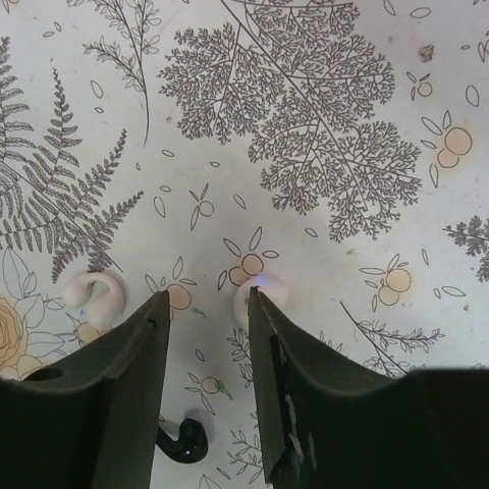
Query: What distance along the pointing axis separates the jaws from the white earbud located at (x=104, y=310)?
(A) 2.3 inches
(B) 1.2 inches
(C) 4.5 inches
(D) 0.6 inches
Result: (D)
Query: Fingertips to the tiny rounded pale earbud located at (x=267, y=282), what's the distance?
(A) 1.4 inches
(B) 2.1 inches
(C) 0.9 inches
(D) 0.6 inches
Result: (A)
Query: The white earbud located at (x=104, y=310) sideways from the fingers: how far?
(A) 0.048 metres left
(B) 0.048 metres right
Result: (A)
